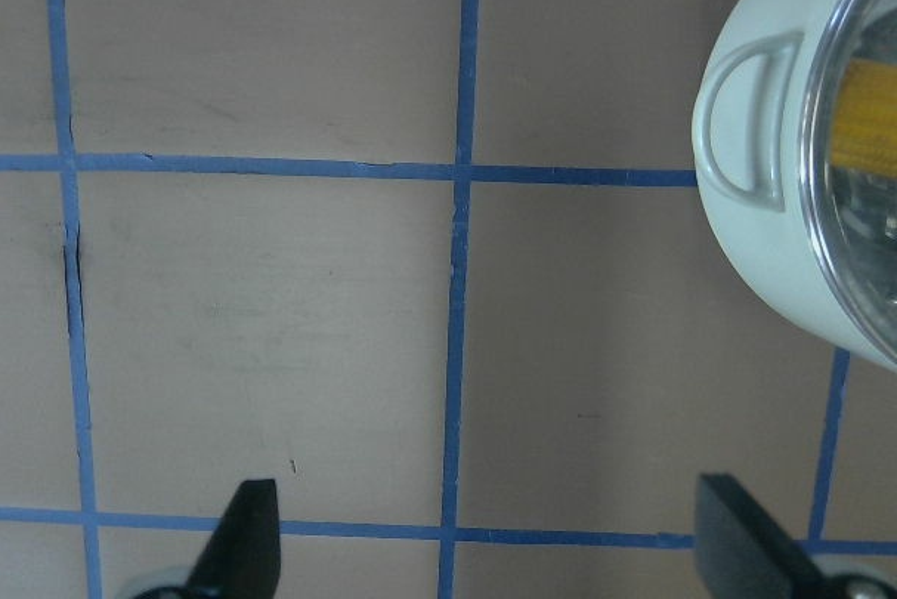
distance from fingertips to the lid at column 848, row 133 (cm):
26
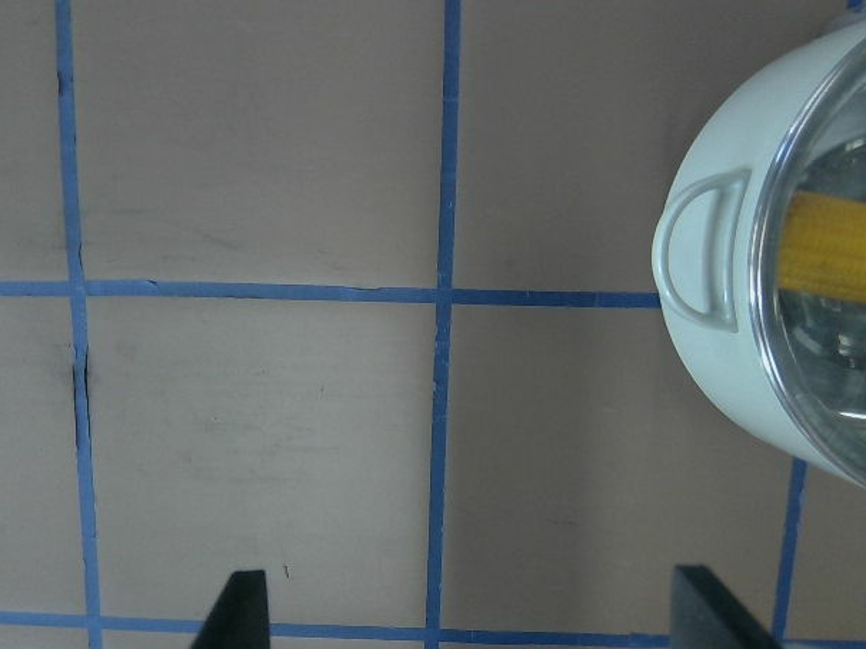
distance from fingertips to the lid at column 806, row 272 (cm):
27
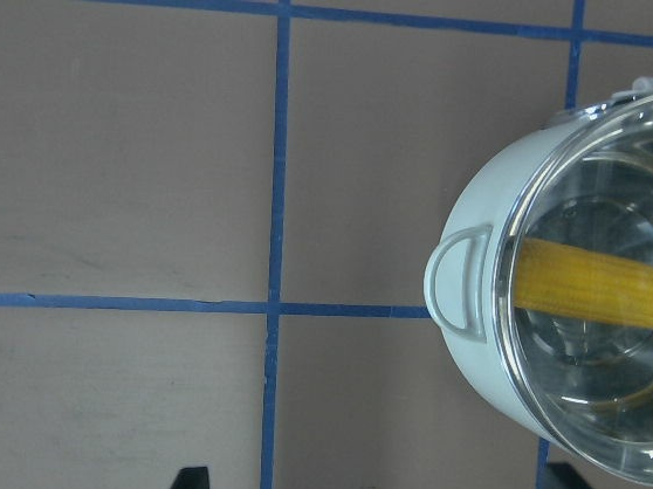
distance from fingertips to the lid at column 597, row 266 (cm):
31
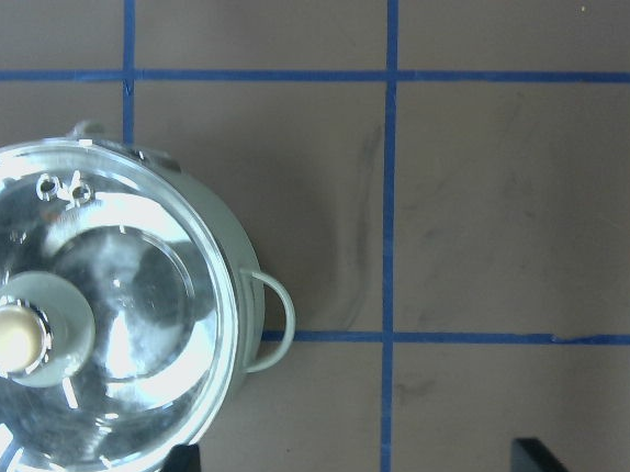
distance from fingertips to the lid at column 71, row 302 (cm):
22
